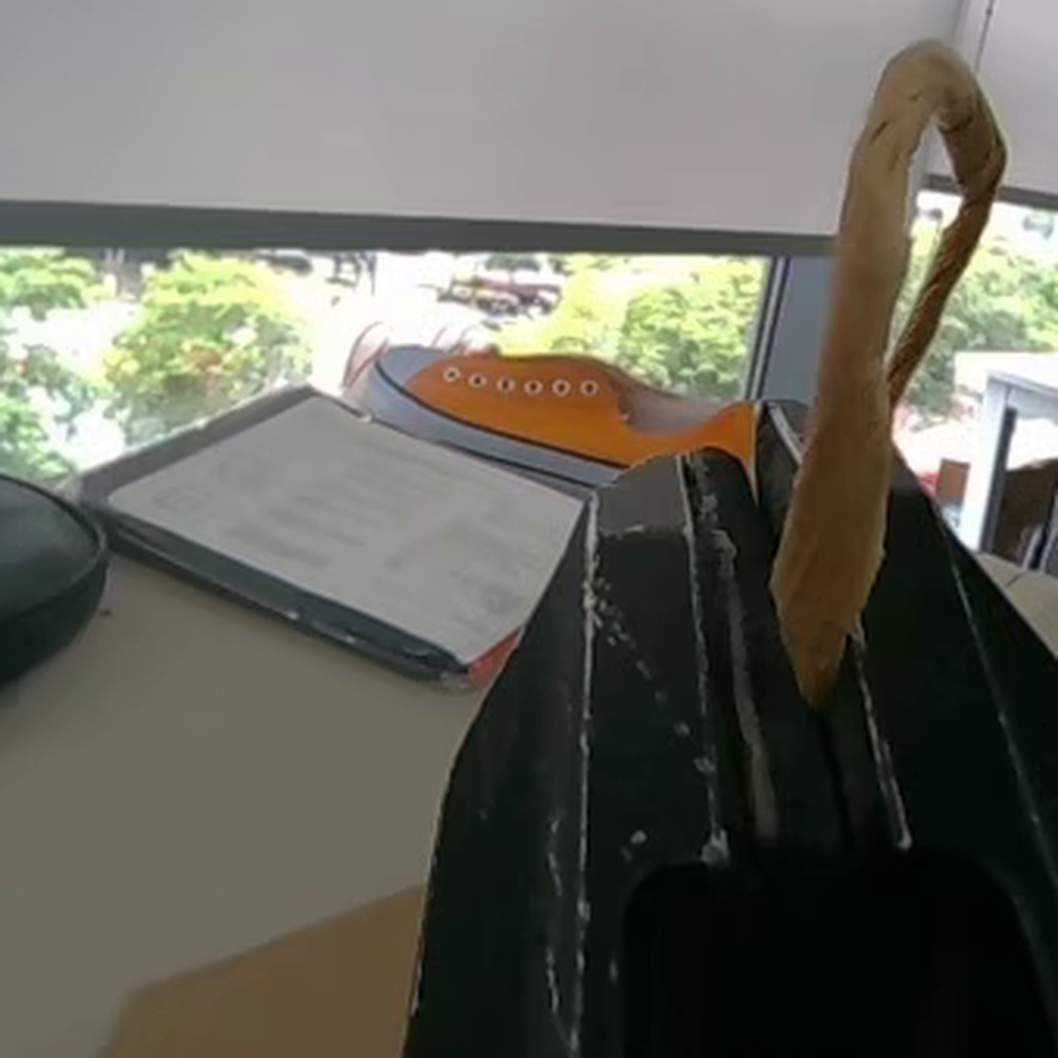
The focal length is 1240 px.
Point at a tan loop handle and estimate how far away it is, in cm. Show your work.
Position in the image: (828, 553)
Edges: (782, 628), (960, 56)
Apparent size = √((960 - 782)² + (628 - 56)²) = 599 px
Actual size ≈ 3.4 cm
Distance = focal length × actual size / apparent size = 1240 × 3.4 / 599 = 7.0 cm
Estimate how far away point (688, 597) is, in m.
0.068
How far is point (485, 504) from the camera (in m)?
0.626
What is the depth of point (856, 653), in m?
0.063
